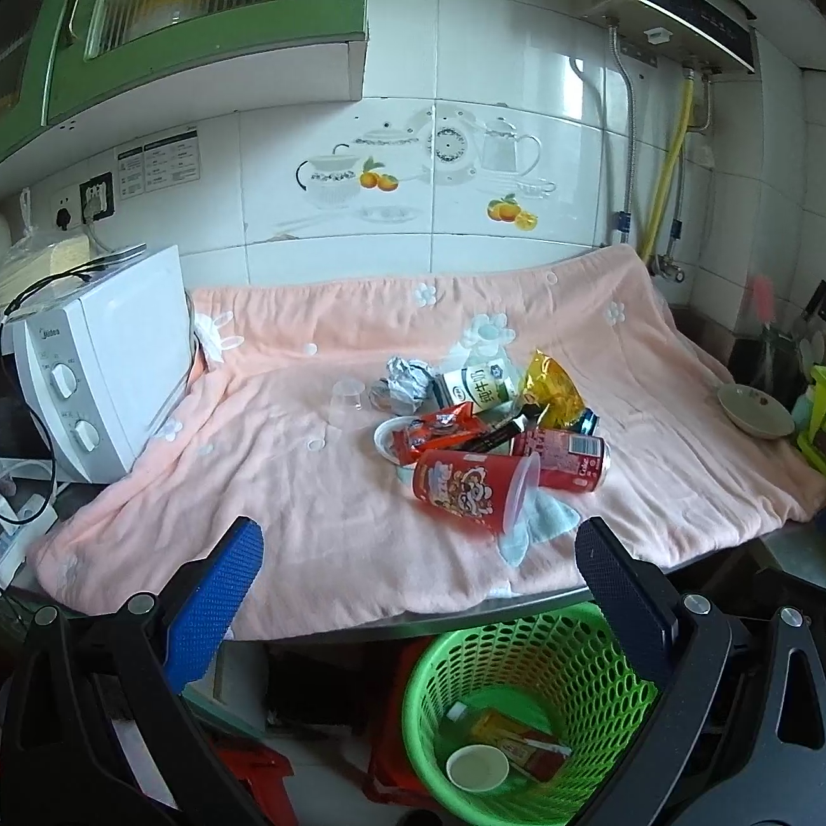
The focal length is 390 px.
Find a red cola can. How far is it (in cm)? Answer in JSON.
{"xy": [566, 458], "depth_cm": 39.6}
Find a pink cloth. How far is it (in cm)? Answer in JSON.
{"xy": [302, 509], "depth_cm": 39.5}
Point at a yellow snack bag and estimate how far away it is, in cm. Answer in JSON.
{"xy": [550, 382], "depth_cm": 44.7}
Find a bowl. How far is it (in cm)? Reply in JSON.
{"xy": [757, 410], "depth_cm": 55.6}
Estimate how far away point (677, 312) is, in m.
0.777
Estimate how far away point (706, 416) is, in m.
0.563
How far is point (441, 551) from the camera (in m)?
0.353
